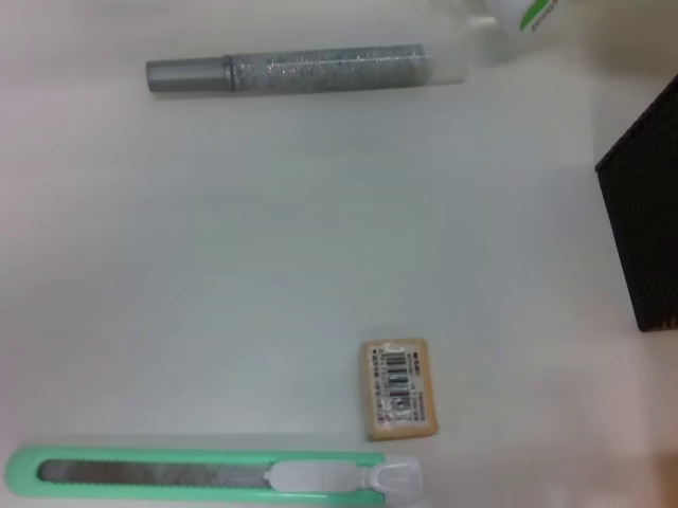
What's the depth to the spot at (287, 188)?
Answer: 0.250 meters
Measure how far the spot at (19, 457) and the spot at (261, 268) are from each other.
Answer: 0.098 meters
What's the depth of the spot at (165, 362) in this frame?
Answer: 0.222 meters
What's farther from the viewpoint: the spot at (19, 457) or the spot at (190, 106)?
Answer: the spot at (190, 106)
